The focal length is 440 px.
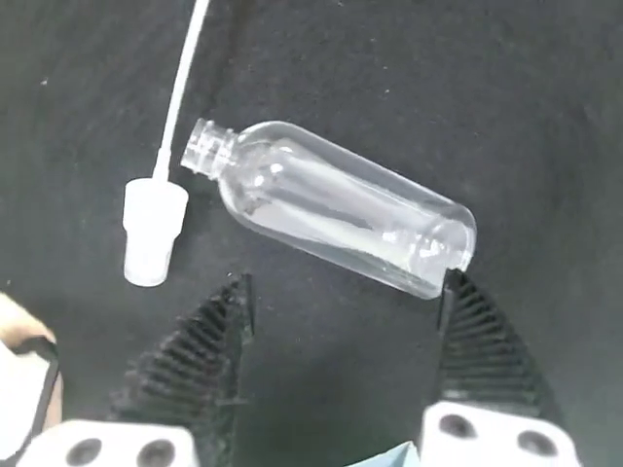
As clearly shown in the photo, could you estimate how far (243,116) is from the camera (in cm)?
17.5

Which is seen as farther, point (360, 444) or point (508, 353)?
point (360, 444)

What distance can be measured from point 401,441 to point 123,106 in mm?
233

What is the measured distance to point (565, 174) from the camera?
20.4 centimetres

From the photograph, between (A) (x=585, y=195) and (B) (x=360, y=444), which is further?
(B) (x=360, y=444)

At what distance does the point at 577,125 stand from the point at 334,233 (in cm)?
11.7

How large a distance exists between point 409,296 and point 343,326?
0.04 m

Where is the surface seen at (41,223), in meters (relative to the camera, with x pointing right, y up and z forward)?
(-0.109, 0.002, 0.183)

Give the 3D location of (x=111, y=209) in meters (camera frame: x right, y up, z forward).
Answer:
(-0.081, 0.008, 0.184)

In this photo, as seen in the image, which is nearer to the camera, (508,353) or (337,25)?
(508,353)

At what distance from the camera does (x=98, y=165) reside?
0.18 meters

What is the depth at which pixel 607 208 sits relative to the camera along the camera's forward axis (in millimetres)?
214

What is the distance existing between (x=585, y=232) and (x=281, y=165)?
0.15 metres

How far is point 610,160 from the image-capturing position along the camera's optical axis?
203 millimetres

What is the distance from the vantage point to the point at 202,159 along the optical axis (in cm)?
17.4

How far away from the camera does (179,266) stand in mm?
198

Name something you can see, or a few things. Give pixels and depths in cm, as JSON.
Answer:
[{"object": "black table", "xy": [526, 97], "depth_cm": 18.7}, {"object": "uncapped bottle", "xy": [336, 206], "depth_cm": 19.3}]

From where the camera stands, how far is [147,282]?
7.30 inches
